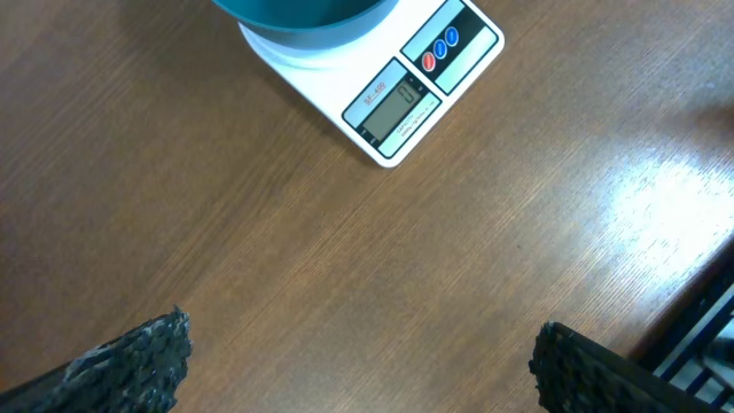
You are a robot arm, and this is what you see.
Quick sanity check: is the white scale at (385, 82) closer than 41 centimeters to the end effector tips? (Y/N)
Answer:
Y.
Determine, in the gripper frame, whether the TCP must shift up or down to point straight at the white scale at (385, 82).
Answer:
Up.
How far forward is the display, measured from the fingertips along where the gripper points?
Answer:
Around 24.8 centimeters.
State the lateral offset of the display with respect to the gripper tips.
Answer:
3.0 centimeters right.
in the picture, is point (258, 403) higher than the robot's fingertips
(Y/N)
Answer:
N.
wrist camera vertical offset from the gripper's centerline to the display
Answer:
1.7 centimeters up.
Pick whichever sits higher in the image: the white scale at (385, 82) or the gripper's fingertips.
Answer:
The white scale at (385, 82).
